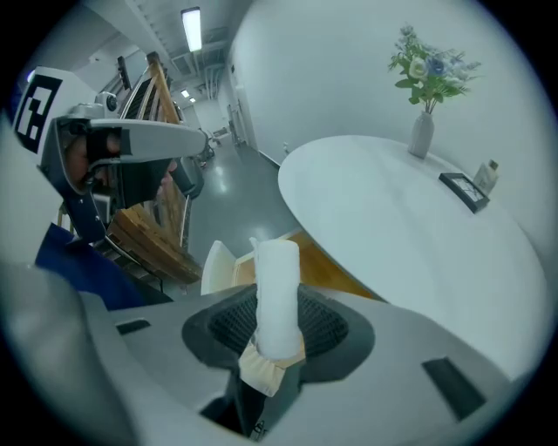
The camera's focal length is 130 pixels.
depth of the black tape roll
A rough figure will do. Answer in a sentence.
I don't see the black tape roll anywhere in the frame.

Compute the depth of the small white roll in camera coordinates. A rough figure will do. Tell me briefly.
9 centimetres.

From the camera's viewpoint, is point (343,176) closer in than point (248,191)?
yes

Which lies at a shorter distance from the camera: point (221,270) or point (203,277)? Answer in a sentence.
That would be point (203,277).

